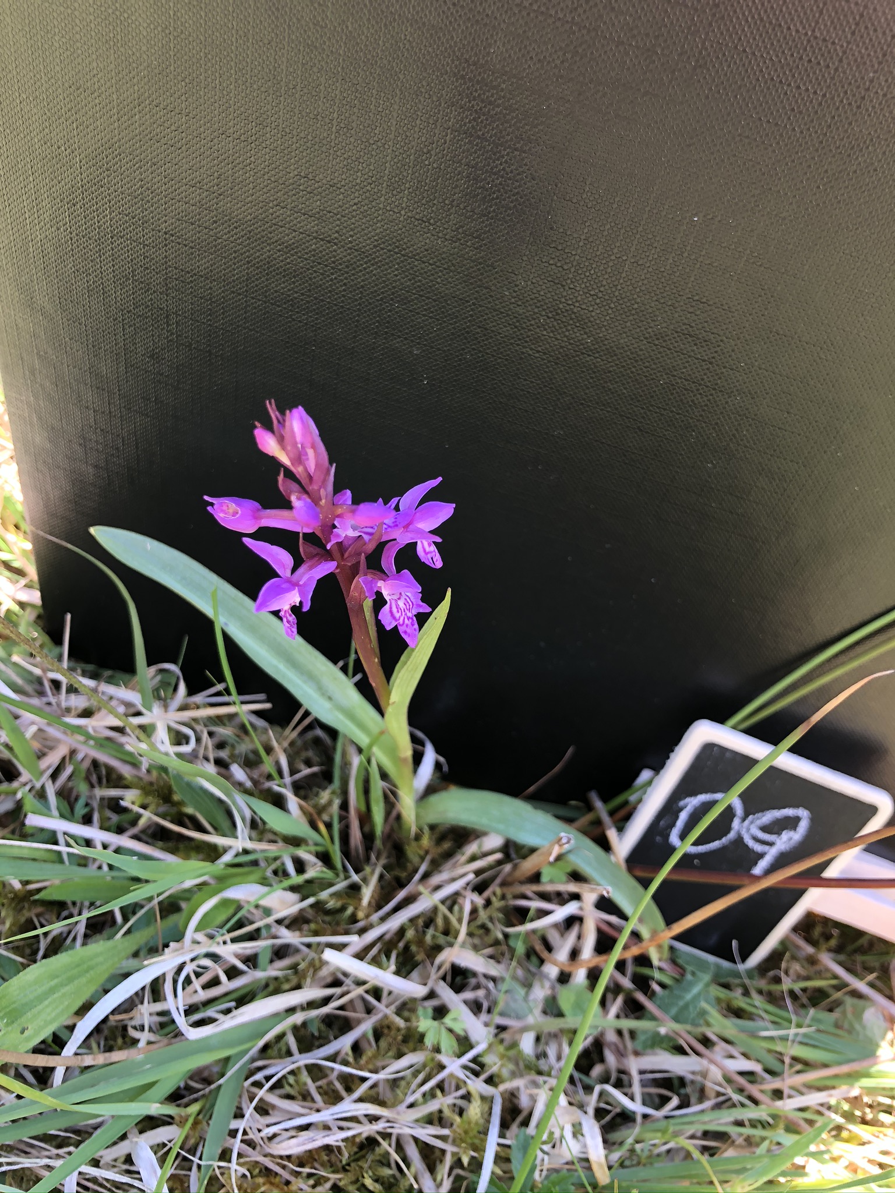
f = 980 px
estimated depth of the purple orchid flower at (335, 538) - 15 centimetres.
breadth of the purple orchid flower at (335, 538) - 4 centimetres.
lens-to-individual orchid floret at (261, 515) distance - 15 centimetres.
